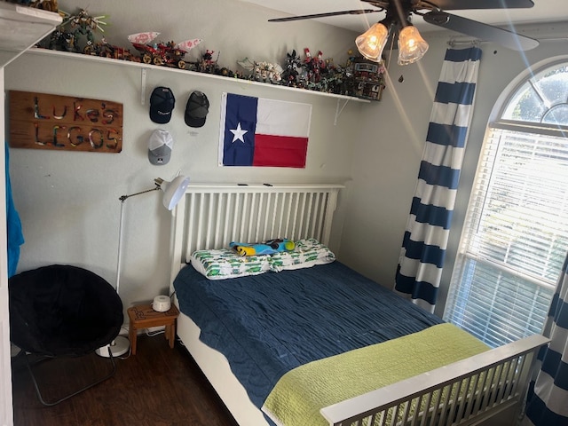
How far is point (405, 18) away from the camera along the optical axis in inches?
60.4

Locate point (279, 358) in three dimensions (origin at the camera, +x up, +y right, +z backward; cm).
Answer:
(-72, -2, -213)

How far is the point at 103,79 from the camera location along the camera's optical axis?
8.87 feet

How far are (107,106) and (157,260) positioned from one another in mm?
1140

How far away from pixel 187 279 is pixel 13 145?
134 cm

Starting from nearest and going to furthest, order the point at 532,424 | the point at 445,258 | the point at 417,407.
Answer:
the point at 417,407 → the point at 532,424 → the point at 445,258

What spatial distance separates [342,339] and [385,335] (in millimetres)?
285

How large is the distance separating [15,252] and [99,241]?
59 cm

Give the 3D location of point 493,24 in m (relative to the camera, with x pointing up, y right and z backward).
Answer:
(1.22, 1.36, -2.79)

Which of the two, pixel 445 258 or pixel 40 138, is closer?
pixel 40 138

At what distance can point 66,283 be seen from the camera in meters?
2.76

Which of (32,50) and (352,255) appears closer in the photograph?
(32,50)

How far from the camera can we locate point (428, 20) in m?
1.52

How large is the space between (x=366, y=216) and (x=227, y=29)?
1.93 metres

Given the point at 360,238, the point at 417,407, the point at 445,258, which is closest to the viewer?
the point at 417,407

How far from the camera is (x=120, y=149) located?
9.32 feet

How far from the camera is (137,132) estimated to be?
2891mm

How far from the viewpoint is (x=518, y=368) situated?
2.27 m

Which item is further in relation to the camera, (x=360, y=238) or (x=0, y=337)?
(x=360, y=238)

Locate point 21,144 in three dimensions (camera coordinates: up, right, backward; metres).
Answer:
(0.40, -1.54, -2.53)

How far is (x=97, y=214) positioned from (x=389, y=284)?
2363 mm

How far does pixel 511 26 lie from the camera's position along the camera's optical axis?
2.75 m

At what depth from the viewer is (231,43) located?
3.07m
